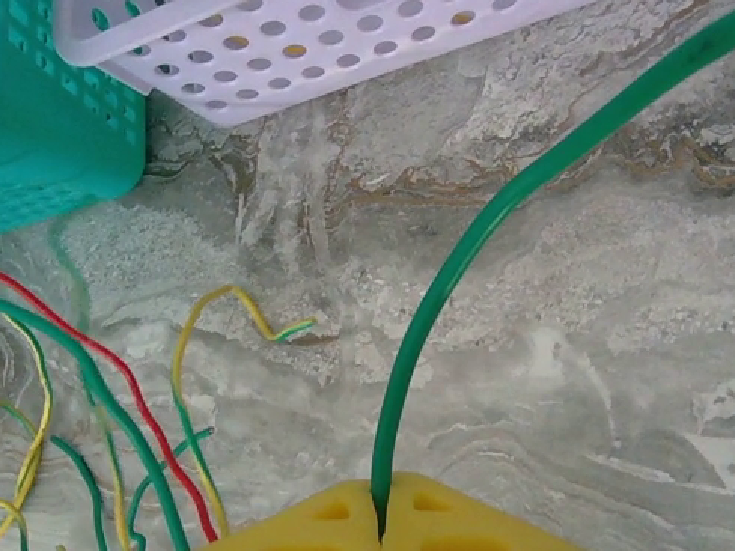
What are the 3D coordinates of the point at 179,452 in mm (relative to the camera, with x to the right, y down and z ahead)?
(-77, 73, 242)

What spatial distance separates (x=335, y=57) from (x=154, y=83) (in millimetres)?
68

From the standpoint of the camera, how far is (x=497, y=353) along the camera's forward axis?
0.664 ft

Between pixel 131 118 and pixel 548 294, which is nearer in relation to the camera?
pixel 548 294

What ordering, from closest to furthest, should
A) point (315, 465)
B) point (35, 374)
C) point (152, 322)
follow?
point (315, 465)
point (152, 322)
point (35, 374)

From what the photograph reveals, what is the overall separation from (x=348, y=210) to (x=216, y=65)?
0.072 meters

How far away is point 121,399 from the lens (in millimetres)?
259

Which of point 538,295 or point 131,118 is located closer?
point 538,295

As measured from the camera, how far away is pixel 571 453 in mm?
187

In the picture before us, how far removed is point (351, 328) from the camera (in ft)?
0.737

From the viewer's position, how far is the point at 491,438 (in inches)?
7.76

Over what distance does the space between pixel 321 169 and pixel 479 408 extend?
11.5 cm

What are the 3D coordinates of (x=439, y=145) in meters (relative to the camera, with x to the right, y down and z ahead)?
(0.028, -0.050, 0.227)

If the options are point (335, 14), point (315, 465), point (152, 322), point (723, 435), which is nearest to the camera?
point (723, 435)

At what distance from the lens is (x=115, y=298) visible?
10.74 inches

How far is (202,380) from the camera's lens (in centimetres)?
24.6

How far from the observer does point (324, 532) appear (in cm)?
7.3

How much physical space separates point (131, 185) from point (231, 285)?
0.071 meters

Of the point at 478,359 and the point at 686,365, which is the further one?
the point at 478,359

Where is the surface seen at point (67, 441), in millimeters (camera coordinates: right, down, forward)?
(-137, 76, 266)

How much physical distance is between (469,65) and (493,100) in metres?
0.019

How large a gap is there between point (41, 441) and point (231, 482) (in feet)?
0.348

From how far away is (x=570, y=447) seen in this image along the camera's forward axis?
18.7 cm
